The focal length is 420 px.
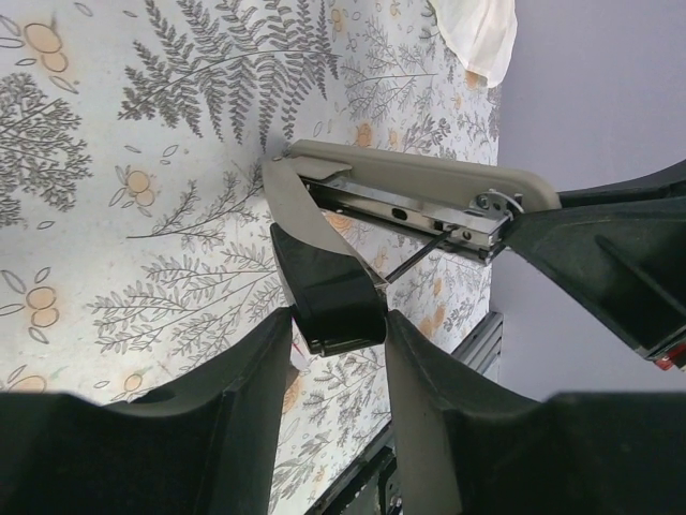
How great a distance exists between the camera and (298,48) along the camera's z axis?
0.825 ft

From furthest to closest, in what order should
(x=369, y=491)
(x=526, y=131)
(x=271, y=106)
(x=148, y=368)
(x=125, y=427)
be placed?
(x=526, y=131) → (x=369, y=491) → (x=271, y=106) → (x=148, y=368) → (x=125, y=427)

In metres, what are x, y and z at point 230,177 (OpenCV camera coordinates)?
(-0.062, -0.046, 0.225)

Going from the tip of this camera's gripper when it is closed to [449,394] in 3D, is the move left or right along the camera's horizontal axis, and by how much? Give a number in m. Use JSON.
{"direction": "right", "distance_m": 0.022}

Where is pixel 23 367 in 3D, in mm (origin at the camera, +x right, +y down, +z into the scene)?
(-124, 40, 159)

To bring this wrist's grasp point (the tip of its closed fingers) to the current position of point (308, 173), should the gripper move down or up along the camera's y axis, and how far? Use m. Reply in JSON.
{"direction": "up", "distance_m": 0.066}

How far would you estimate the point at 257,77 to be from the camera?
0.229 meters

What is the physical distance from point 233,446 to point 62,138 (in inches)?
5.87

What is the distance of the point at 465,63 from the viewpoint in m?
0.447

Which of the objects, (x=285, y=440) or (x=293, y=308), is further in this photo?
(x=285, y=440)

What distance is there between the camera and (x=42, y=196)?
15.6cm

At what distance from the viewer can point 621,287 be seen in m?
0.169

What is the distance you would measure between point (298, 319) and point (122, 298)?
98mm

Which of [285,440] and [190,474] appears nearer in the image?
[190,474]

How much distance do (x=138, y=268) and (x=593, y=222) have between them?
0.194 meters

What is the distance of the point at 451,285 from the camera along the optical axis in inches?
20.26

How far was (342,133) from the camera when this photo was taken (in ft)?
0.976

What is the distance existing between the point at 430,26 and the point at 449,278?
0.889 ft

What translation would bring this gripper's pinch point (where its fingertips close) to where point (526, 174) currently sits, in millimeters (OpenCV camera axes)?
(77, -54, 17)

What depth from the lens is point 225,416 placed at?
0.066 m

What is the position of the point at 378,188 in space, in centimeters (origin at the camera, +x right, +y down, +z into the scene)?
(1.6, -3.6, 20.3)

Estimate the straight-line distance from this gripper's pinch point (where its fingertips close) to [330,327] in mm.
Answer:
13

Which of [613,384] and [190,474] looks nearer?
[190,474]

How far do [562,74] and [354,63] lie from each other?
428mm

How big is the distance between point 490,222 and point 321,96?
0.163 m

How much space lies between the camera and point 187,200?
0.206m

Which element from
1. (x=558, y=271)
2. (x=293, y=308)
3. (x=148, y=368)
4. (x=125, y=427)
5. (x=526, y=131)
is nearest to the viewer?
(x=125, y=427)
